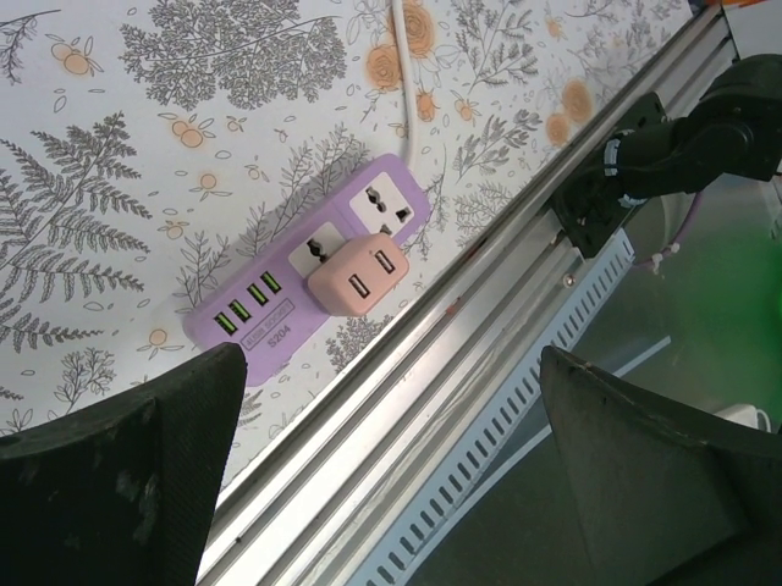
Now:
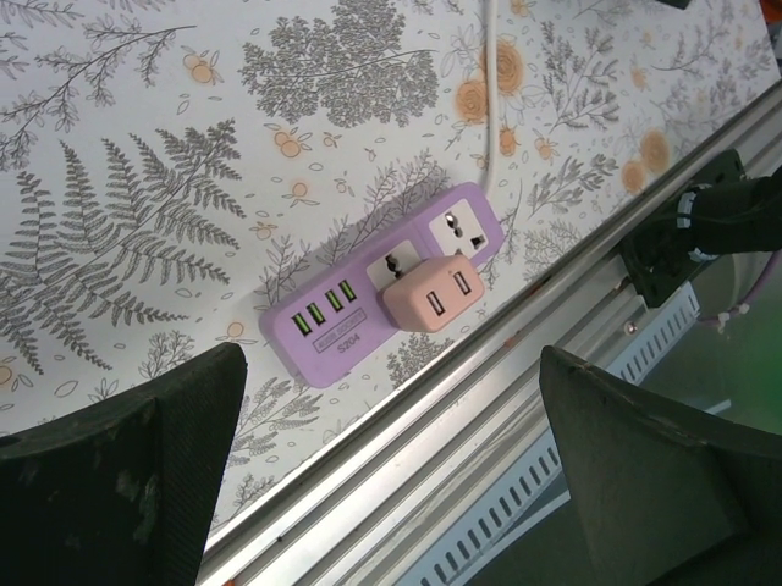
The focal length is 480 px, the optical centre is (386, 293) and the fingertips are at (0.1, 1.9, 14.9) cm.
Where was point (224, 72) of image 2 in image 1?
[102, 60]
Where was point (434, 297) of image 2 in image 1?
[357, 279]
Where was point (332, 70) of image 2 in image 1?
[227, 47]
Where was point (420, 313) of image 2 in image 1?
[345, 297]
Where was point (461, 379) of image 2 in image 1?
[406, 353]
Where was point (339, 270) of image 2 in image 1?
[259, 261]
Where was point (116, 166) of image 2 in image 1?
out of view
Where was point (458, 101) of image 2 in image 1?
[369, 69]
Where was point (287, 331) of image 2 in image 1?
[211, 332]
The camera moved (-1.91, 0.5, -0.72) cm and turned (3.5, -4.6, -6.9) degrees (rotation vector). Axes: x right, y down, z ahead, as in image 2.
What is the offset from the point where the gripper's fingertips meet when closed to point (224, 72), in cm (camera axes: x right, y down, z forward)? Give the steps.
Same point in image 1: (102, 60)
Lens distortion: small
Without the rotation = (102, 60) rotated by (-3.5, 4.6, 6.9) degrees = (185, 76)
Shift in x = 185 - 224 = -39 px
Pixels from centre = 185 - 386 = -201 px
Depth = (focal length × move right - pixels from centre × move ahead) / shift = (480 × (-1.91) - (-201) × (-0.72)) / (-39) = (-916.8 - 144.72) / (-39) = -1061.52 / (-39) = 27.2 cm
Right of the camera ≈ -9.3 cm
Down from the camera ≈ -12.7 cm
Offset = (right, down, depth) - fingertips = (-9.3, -12.7, 27.2) - (0.1, 1.9, 14.9) = (-9.4, -14.6, 12.3) cm
Would the fingertips close on that exact spot? no
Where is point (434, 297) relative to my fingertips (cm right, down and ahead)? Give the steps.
Same point in image 1: (357, 279)
Lens distortion: small
Without the rotation = (357, 279) rotated by (-3.5, 4.6, 6.9) degrees = (396, 307)
Shift in x = 396 - 434 = -38 px
Pixels from centre = 396 - 386 = 10 px
Depth = (focal length × move right - pixels from centre × move ahead) / shift = (480 × (-1.91) - 10 × (-0.72)) / (-38) = (-916.8 - (-7.2)) / (-38) = -909.6 / (-38) = 23.9 cm
Right of the camera = (x - centre x) × depth / focal length = (434 - 386) × 23.9 / 480 = 2.4 cm
Down from the camera = (y - centre y) × depth / focal length = (297 - 293) × 23.9 / 480 = 0.2 cm
Offset = (right, down, depth) - fingertips = (2.4, 0.2, 23.9) - (0.1, 1.9, 14.9) = (2.3, -1.7, 9.0) cm
Would the fingertips close on that exact spot? no
